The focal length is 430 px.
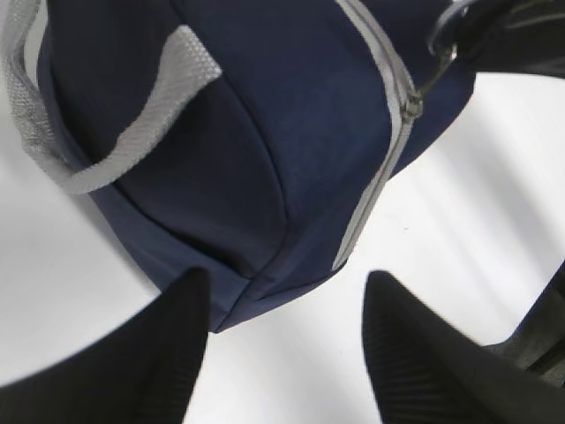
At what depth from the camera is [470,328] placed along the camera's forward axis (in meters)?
0.450

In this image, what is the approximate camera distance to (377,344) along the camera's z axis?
0.350 ft

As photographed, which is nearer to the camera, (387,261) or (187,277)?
(187,277)

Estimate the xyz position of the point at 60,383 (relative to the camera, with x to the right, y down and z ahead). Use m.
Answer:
(-0.032, 0.027, 0.063)

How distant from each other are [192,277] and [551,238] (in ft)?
1.820

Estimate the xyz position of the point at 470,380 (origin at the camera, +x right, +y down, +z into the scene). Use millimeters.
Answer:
(29, 28, 68)

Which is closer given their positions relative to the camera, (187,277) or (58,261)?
(187,277)

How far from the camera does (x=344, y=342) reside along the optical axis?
39.8 cm

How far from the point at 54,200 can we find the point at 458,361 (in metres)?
0.329

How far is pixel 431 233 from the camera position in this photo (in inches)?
18.34

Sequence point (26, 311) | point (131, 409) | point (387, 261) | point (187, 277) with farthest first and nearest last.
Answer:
1. point (387, 261)
2. point (26, 311)
3. point (187, 277)
4. point (131, 409)

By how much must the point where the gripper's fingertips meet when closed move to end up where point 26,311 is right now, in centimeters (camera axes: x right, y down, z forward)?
(-18.2, 4.8, 18.8)

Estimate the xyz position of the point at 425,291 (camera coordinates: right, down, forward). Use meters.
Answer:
(0.145, 0.094, 0.442)

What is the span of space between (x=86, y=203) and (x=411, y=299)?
0.988 ft

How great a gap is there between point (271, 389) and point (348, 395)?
7.3cm

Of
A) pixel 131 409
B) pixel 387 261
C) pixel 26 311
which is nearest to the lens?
pixel 131 409

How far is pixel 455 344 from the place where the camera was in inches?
3.21

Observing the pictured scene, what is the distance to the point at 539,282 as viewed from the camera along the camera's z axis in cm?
50.7

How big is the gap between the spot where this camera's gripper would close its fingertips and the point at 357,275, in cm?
31.0

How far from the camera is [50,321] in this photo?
313mm

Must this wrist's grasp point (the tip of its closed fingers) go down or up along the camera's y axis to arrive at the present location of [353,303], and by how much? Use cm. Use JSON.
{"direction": "down", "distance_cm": 6.8}

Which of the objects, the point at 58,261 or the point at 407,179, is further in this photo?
the point at 407,179

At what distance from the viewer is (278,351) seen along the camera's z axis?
372mm

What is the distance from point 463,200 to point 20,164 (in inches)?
17.17

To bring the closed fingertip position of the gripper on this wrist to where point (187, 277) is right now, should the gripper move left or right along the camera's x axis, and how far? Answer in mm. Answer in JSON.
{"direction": "left", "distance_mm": 26}

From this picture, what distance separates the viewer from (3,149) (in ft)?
1.072

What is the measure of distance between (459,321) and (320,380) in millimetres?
165
